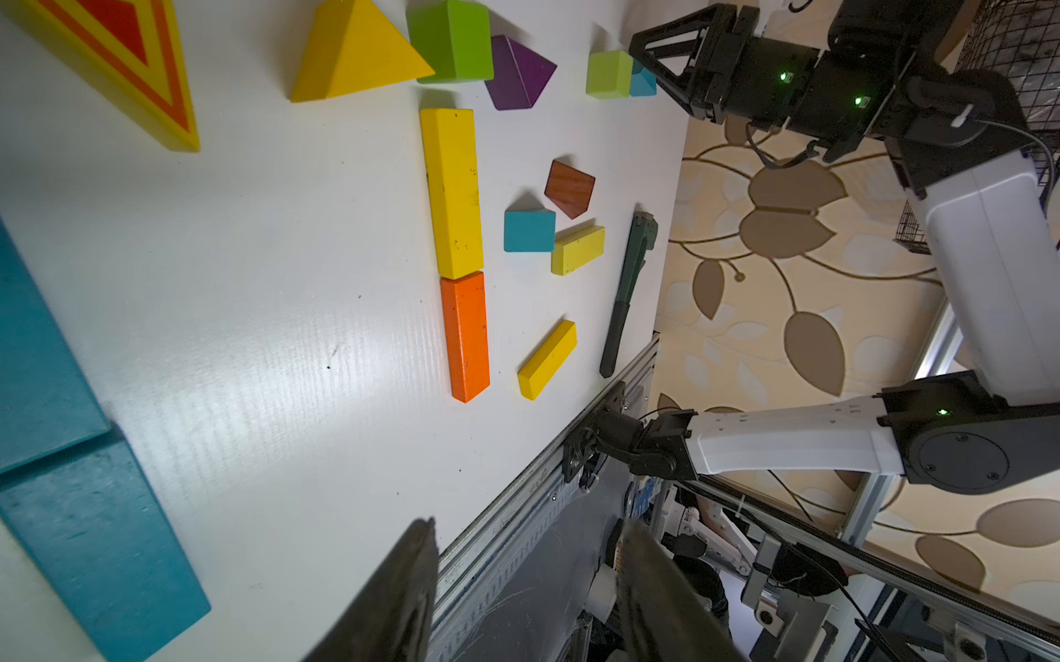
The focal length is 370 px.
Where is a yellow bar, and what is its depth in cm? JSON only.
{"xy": [447, 125], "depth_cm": 20.6}
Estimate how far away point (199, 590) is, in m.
0.155
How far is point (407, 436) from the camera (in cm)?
25.3
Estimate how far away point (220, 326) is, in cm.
15.2
